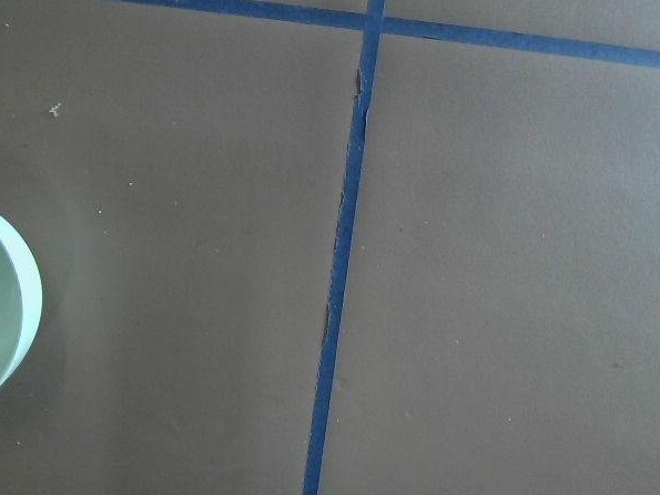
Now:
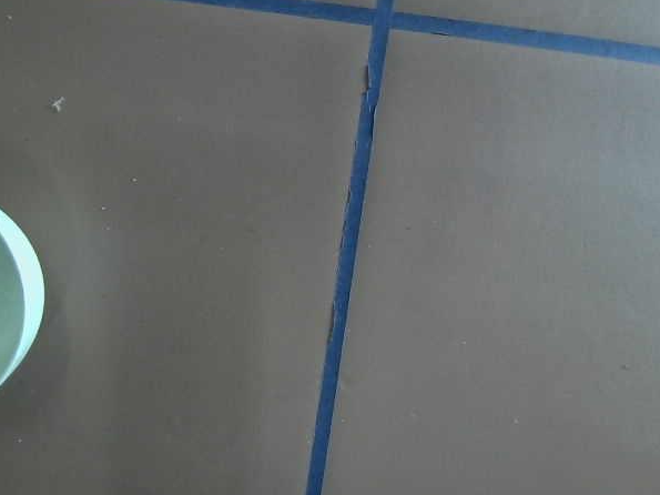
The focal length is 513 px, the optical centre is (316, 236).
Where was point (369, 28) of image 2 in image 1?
[360, 33]
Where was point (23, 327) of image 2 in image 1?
[21, 330]
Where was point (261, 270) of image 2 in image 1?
[256, 271]
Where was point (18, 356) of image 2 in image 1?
[16, 359]
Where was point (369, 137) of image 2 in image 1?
[362, 139]
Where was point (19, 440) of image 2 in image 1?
[18, 442]
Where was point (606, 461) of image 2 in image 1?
[599, 458]
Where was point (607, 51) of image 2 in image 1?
[594, 53]
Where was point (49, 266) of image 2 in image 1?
[47, 269]
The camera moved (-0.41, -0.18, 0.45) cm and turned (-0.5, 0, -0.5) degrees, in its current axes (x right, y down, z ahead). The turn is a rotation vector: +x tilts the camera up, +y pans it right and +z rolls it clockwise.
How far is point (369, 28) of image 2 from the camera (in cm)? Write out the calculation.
Same point in image 1: (360, 33)
Lens distortion: small
With the camera's turn undone = (360, 33) rotated by (0.5, 0, 0.5) degrees = (362, 28)
Disparity in x = 362 - 369 = -7 px, too small to triangulate
Depth ≈ 30.9 cm
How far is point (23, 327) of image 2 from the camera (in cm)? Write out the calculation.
Same point in image 1: (21, 330)
Lens distortion: small
With the camera's turn undone = (21, 330) rotated by (0.5, 0, 0.5) degrees = (21, 323)
Disparity in y = 323 - 327 = -4 px, too small to triangulate
Depth ≈ 27.3 cm
